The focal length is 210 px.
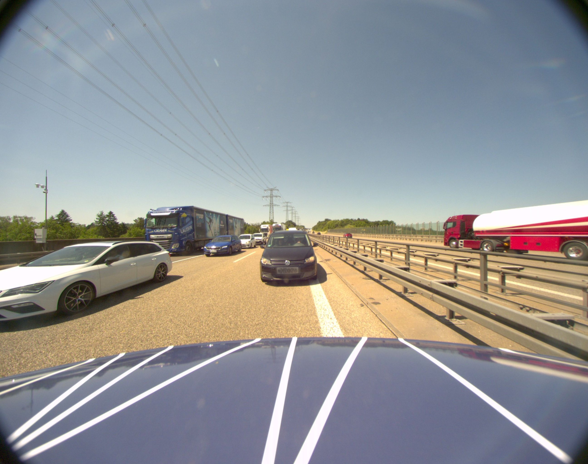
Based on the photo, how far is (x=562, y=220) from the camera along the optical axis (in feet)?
38.9

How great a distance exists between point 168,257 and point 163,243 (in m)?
8.88

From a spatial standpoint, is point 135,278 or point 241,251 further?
point 241,251

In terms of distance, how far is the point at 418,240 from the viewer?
129 feet

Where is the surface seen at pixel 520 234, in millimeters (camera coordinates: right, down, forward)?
(15446, 26, 14118)

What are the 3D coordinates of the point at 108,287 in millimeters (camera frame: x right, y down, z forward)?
(-4423, 1254, 4894)

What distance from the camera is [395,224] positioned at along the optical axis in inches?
2002

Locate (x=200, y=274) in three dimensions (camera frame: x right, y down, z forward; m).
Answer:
(-3.97, 1.70, 8.71)

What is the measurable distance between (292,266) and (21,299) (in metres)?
5.20

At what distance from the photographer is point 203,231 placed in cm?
1866

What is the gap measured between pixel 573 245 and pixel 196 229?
2430 centimetres

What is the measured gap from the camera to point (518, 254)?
1413 cm

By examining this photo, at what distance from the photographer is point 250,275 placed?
8.14 m

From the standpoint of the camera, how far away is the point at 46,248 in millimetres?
13561

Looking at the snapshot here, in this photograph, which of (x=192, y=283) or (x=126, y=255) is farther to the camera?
(x=192, y=283)

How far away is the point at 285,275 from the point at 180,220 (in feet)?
44.2

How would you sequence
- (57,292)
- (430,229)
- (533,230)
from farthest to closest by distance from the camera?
(430,229) > (533,230) > (57,292)

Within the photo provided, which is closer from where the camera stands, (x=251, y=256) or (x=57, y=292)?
(x=57, y=292)

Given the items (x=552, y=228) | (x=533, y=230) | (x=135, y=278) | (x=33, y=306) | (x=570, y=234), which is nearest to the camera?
(x=33, y=306)

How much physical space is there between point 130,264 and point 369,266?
6.48 m

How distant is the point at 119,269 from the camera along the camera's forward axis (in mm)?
5237

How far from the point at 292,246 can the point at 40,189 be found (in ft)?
56.7

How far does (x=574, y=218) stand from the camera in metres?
11.4
